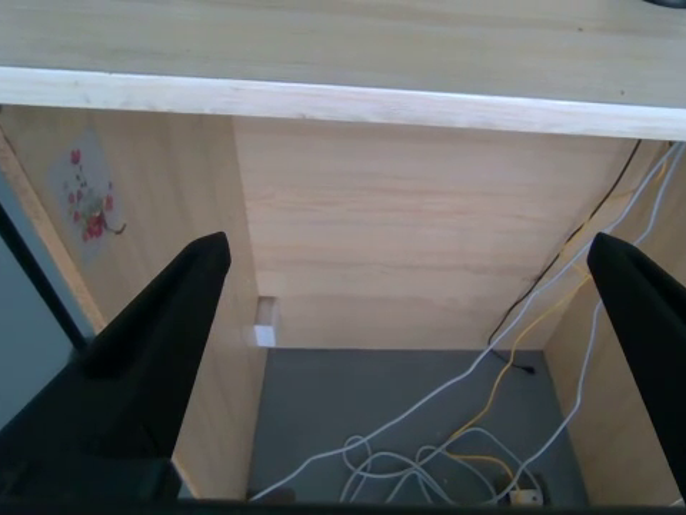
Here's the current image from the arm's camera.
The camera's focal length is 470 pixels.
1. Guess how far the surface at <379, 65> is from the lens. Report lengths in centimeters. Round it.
25 centimetres
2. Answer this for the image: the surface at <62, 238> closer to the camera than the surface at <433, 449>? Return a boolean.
True
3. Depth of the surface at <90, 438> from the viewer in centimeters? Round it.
7 centimetres
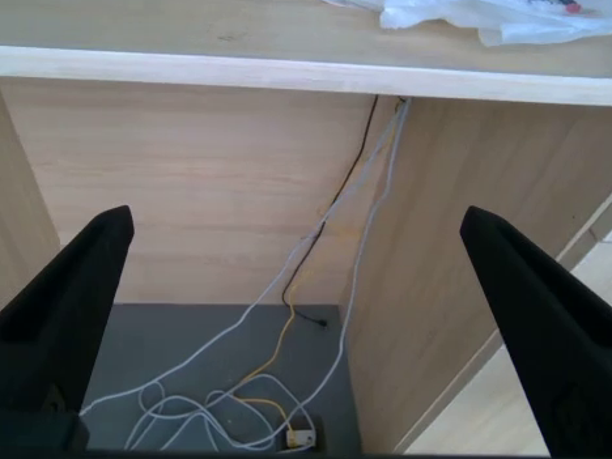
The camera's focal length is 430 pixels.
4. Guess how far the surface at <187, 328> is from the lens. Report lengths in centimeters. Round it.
114 centimetres
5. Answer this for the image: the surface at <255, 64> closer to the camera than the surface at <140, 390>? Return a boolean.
True
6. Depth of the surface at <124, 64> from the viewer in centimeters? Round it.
25 centimetres
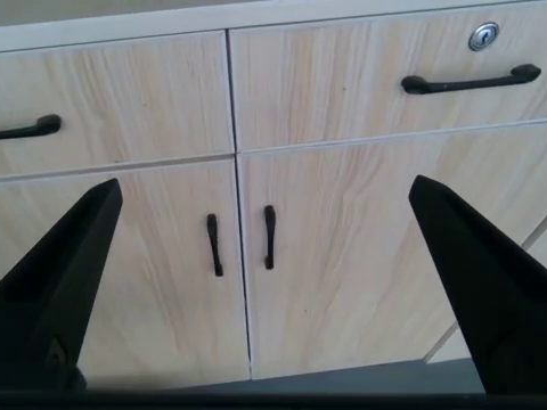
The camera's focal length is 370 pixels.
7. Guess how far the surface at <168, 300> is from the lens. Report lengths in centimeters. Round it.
65 centimetres
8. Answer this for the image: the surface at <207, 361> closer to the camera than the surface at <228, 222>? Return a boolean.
False
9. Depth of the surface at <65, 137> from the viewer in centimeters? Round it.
35 centimetres
